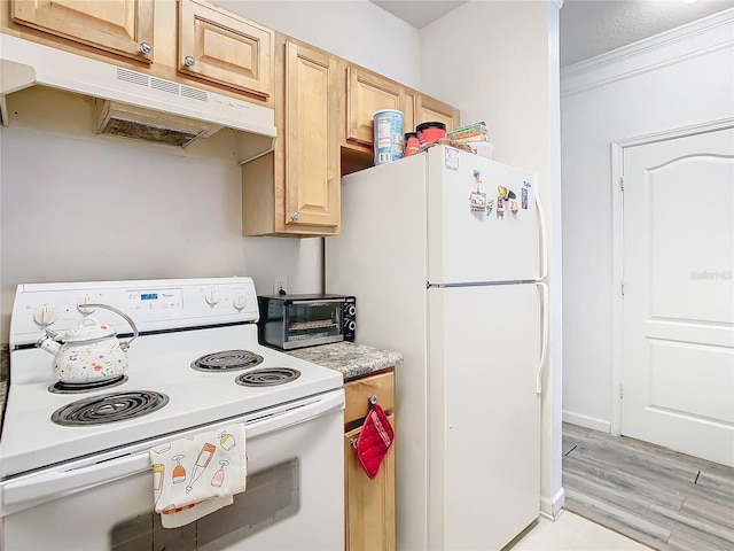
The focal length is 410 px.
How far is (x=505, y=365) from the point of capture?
1.75m

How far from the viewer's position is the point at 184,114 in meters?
1.28

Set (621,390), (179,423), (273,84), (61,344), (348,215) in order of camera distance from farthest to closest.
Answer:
1. (621,390)
2. (348,215)
3. (273,84)
4. (61,344)
5. (179,423)

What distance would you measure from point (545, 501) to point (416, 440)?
95 cm

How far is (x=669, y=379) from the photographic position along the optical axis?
109 inches

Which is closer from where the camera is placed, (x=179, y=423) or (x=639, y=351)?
(x=179, y=423)

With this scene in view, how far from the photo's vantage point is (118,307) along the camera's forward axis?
138cm

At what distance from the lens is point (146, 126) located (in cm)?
142

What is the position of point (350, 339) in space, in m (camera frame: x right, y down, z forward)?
(-0.07, 0.29, 1.85)

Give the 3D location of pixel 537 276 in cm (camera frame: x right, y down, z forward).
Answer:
(81, 0, 196)

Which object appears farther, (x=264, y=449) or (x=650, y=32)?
(x=650, y=32)

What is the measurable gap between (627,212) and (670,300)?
66cm

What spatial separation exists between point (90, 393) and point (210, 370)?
318 mm

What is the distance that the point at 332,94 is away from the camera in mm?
1748

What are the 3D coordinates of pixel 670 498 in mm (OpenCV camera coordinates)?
(1601, 1178, 2168)

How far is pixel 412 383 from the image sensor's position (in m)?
1.60

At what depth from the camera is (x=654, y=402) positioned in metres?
2.83

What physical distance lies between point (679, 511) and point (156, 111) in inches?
114

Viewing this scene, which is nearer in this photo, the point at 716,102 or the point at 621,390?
the point at 716,102

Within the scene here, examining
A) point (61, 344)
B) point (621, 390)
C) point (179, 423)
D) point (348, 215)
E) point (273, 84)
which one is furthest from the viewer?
point (621, 390)

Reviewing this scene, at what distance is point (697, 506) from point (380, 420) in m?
1.88

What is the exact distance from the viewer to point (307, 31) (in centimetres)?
206

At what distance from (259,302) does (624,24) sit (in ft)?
9.08
